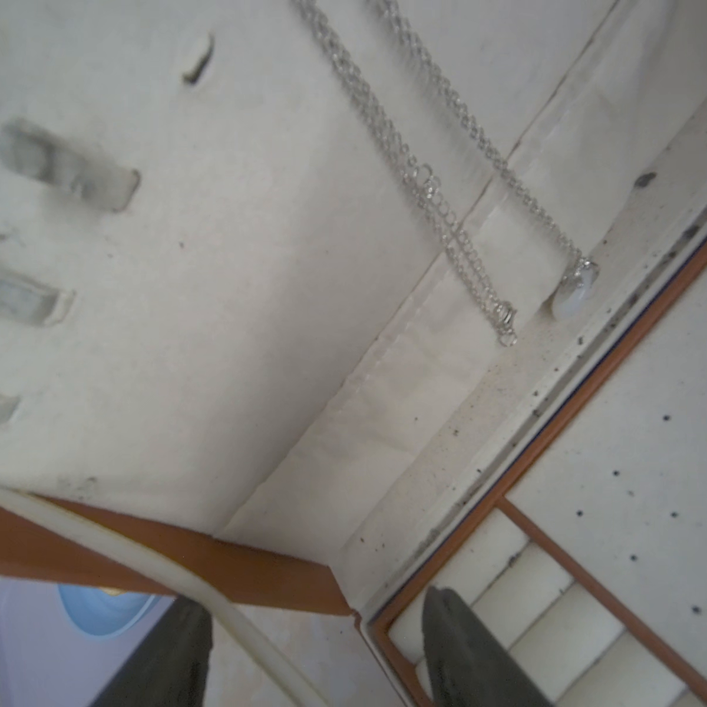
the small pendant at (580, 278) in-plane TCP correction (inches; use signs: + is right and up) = (3.2, 2.3)
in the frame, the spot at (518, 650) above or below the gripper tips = below
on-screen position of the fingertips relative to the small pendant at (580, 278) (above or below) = below
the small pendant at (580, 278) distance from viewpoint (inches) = 4.6
